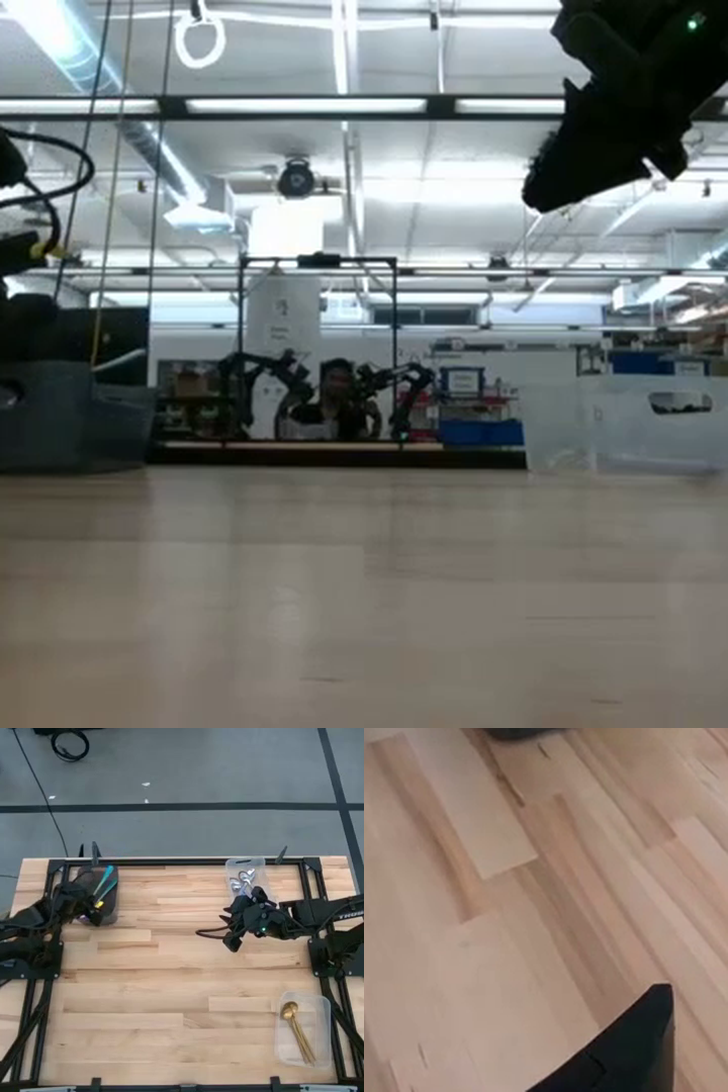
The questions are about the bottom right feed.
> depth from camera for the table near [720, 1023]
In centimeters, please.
about 29.8 centimeters
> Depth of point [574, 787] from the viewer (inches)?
about 16.7 inches
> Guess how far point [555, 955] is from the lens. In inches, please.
about 13.4 inches
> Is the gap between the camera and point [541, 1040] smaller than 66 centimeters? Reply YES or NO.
YES
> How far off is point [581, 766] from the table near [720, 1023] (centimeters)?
about 24.1 centimeters
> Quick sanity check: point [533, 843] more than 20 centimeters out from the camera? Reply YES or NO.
YES
